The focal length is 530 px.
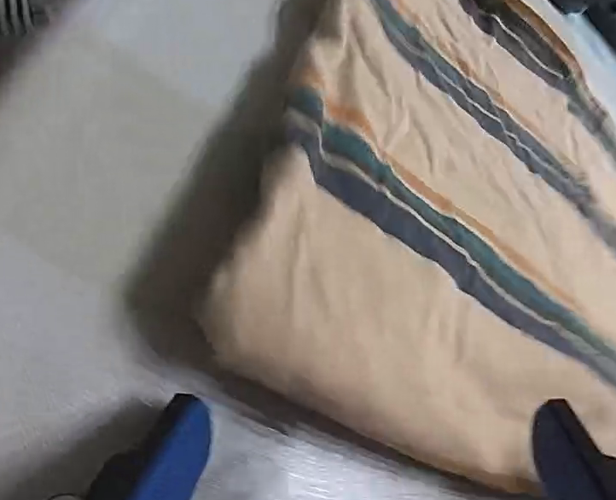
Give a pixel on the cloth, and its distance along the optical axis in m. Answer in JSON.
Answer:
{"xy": [453, 206], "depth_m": 0.224}

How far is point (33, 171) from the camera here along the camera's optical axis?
12.4 cm

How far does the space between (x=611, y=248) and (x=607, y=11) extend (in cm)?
124.0

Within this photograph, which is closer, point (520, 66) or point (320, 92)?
point (320, 92)

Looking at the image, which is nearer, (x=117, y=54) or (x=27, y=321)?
(x=27, y=321)

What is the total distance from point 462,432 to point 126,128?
0.481 feet

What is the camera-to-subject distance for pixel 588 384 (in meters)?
0.24

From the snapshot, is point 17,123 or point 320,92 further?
point 320,92

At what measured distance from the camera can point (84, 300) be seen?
121 millimetres

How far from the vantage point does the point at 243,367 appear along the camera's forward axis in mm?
132

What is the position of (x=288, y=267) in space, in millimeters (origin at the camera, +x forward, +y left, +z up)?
(147, 5, -5)

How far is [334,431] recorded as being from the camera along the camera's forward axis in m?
0.15

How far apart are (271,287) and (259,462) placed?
4.7cm

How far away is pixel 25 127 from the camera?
5.00 inches

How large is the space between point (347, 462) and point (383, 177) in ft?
0.34

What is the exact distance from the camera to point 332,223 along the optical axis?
0.17 metres

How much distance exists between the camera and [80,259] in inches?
4.89

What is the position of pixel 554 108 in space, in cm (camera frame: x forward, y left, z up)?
(36.9, -19.1, 11.3)
